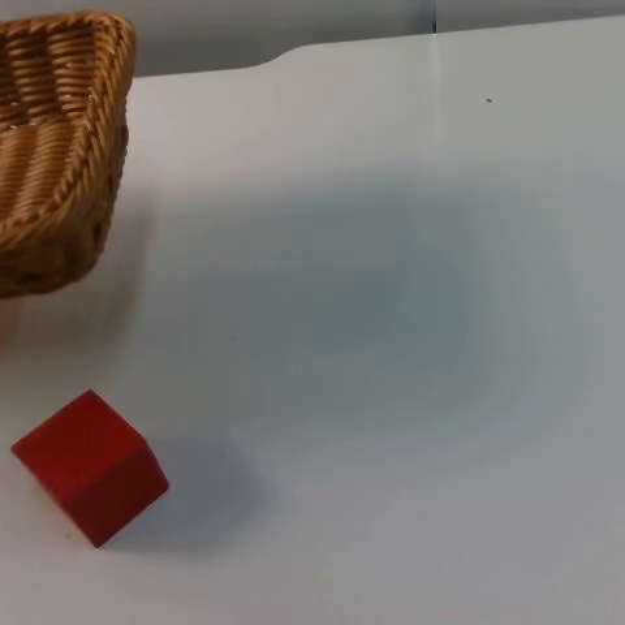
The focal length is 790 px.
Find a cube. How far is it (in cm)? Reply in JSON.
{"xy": [87, 465], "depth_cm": 39.2}
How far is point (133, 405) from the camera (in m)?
0.481
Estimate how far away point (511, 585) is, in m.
0.396
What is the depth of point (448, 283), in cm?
53.6
